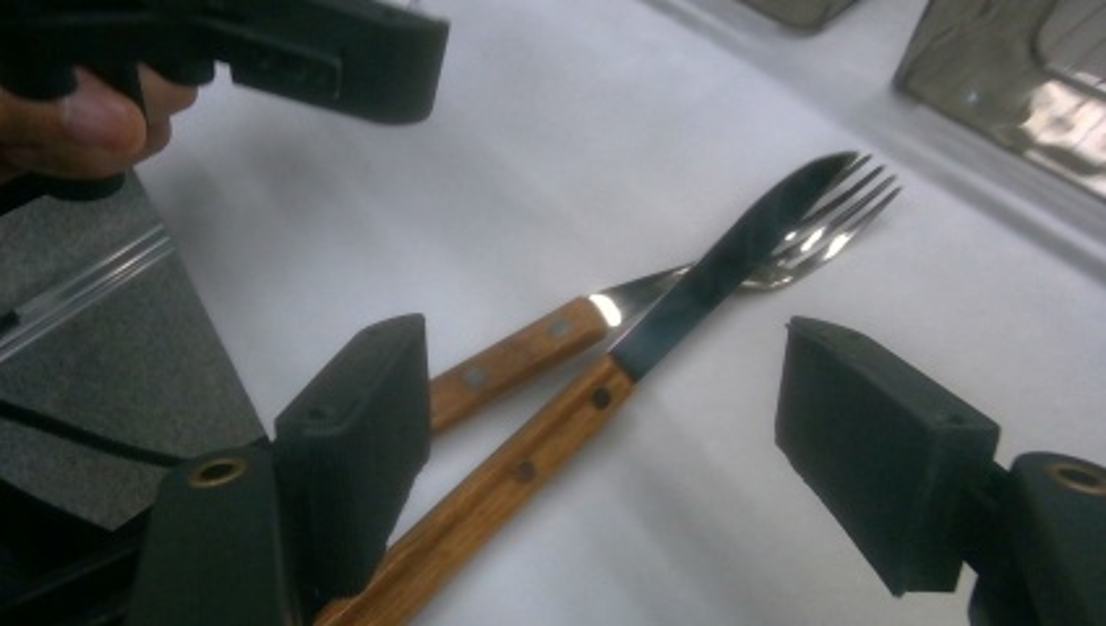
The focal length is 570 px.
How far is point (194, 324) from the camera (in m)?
1.016
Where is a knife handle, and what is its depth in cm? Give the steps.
Pixel: (449, 533)
Edges: (460, 486), (499, 529)
Apparent size = √((499 − 460)² + (529 − 486)²) = 58 px
Actual size ≈ 1.4 cm
Depth = focal length × actual size / apparent size = 570 × 1.4 / 58 = 13.8 cm
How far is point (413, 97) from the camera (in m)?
0.108
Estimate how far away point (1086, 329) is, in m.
0.157
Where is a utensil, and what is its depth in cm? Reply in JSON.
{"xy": [575, 327], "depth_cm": 15.4}
